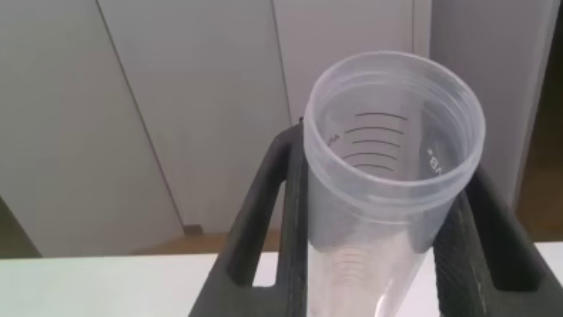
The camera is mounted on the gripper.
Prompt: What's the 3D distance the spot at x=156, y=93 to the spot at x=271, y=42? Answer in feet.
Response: 1 foot

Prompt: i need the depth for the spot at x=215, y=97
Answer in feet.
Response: 4 feet

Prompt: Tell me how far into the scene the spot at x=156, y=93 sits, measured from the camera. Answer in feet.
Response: 4 feet

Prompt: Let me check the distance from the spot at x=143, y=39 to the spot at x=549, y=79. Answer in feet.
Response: 5 feet

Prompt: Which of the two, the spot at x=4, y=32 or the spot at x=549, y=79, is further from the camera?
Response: the spot at x=549, y=79

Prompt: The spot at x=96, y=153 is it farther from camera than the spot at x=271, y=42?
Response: yep

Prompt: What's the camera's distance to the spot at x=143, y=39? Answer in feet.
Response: 4 feet

